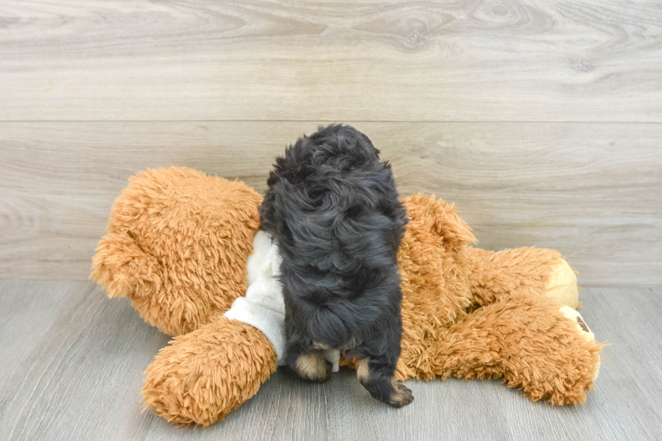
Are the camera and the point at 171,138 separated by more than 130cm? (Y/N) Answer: N
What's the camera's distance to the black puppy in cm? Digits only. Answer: 60.7
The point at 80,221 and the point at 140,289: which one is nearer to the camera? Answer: point at 140,289
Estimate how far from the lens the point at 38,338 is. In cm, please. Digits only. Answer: 78.2
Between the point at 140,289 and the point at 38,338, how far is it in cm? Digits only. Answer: 19.2
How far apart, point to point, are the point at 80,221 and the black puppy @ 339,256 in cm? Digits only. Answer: 43.9
